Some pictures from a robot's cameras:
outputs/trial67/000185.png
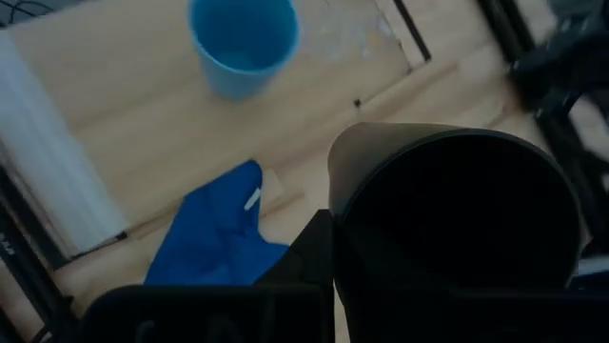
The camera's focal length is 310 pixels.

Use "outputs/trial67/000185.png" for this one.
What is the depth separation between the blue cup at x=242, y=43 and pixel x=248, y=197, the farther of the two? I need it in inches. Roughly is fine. around 6 inches
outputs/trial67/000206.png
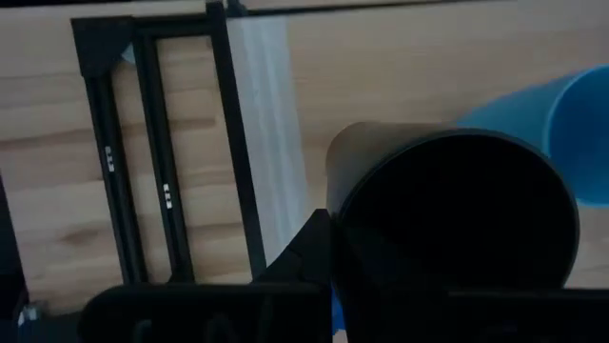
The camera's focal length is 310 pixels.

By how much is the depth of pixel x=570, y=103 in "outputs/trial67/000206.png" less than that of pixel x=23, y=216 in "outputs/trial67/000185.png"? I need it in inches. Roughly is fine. 2 inches
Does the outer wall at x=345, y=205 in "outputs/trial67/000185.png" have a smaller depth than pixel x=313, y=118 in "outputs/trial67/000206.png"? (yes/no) yes
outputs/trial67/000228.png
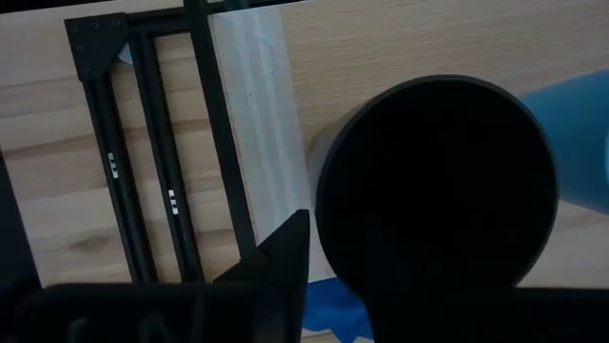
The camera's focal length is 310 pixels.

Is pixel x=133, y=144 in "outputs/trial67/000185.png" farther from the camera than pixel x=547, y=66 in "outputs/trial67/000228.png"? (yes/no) yes
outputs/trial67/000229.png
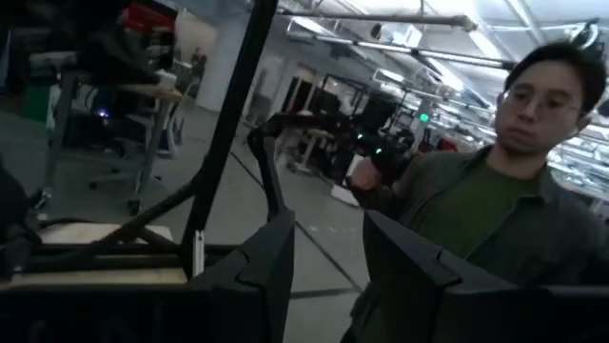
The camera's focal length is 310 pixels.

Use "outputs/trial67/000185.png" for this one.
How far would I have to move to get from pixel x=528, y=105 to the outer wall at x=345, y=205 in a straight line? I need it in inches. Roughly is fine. around 28 inches
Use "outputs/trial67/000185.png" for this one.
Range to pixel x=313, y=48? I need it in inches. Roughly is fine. around 13 inches
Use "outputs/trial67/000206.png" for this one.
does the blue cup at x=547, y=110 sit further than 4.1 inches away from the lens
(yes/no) yes
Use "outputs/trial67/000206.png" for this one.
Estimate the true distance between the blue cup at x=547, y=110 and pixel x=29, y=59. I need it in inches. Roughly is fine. around 19 inches
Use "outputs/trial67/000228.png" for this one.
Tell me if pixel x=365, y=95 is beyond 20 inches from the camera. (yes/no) no
